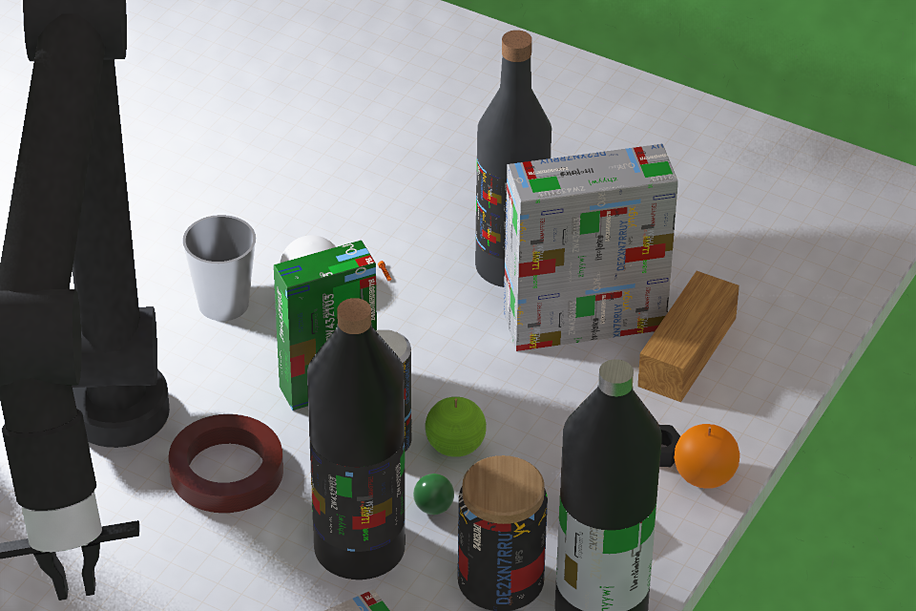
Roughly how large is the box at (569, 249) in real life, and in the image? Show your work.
Physical span ≈ 17.1 cm
Edge pixels: (505, 258), (672, 236)
Span in pixels = √((672 - 505)² + (258 - 236)²) = 168 px
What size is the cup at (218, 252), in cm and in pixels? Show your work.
Physical span ≈ 10.9 cm
Edge pixels: (218, 215), (218, 320)
Span in pixels = 320 - 215 = 105 px
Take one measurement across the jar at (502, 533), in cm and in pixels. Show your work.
Physical span ≈ 8.0 cm
Edge pixels: (458, 533), (545, 533)
Span in pixels = 545 - 458 = 87 px
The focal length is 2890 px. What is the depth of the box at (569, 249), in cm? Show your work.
Depth = focal length · physical span / span in pixels = 2890 · 17.1 / 168 = 294.2 cm
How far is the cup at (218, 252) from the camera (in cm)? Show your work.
Depth = focal length · physical span / span in pixels = 2890 · 10.9 / 105 = 300.0 cm
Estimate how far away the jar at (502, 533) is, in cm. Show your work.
Depth = focal length · physical span / span in pixels = 2890 · 8.0 / 87 = 265.7 cm
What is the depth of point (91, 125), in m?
2.459
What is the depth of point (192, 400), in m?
2.922
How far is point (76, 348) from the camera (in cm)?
232.7
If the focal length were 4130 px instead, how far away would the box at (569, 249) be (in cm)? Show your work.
Depth = focal length · physical span / span in pixels = 4130 · 17.1 / 168 = 420.4 cm
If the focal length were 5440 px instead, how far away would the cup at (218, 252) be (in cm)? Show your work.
Depth = focal length · physical span / span in pixels = 5440 · 10.9 / 105 = 564.7 cm
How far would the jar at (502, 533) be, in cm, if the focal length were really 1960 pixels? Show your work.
Depth = focal length · physical span / span in pixels = 1960 · 8.0 / 87 = 180.2 cm
